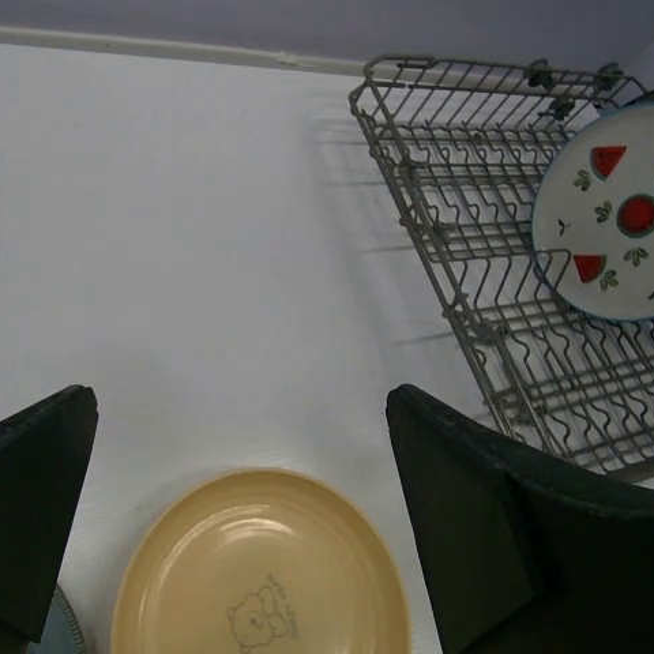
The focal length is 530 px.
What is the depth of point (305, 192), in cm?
54.3
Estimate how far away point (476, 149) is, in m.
0.65
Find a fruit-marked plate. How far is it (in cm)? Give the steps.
Position in the image: (624, 211)
Edge pixels: (613, 113), (613, 319)
Size in the image = 319 - 113 = 206 px
Real size ≈ 20.2 cm
Distance = focal length * real size / size in the image = 530 * 20.2 / 206 = 52.0 cm
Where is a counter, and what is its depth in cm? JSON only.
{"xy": [96, 205], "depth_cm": 46.2}
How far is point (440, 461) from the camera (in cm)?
10.9
